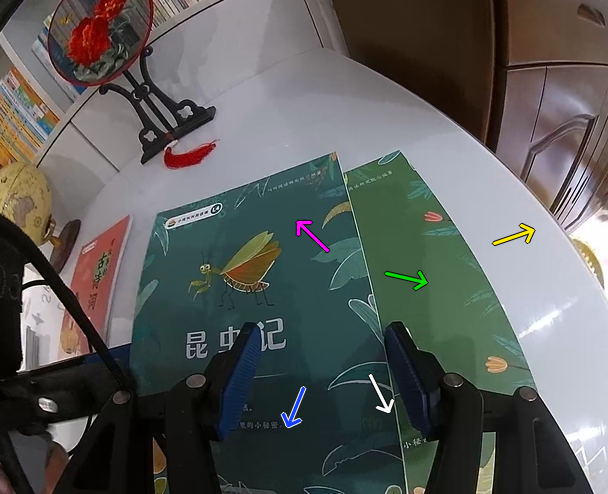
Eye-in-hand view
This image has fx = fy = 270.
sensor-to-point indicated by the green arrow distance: 12.9 centimeters.
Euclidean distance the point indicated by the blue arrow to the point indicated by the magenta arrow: 11.7 centimeters.
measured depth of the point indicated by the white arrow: 9.9 centimeters.
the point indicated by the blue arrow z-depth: 10.9 centimeters.
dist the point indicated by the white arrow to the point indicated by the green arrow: 6.8 centimeters.
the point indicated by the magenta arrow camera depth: 16.7 centimeters.
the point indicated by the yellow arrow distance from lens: 13.2 centimeters.
